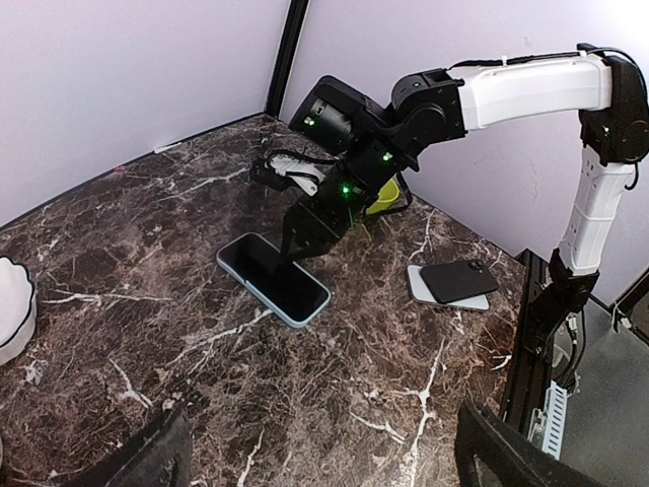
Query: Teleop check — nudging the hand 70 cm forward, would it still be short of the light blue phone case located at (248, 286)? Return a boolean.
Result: False
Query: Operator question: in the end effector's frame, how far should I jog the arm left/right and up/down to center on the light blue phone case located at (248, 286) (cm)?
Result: It's 8.8 cm left and 13.3 cm down.
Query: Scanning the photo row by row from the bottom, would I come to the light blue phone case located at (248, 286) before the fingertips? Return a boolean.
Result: False.
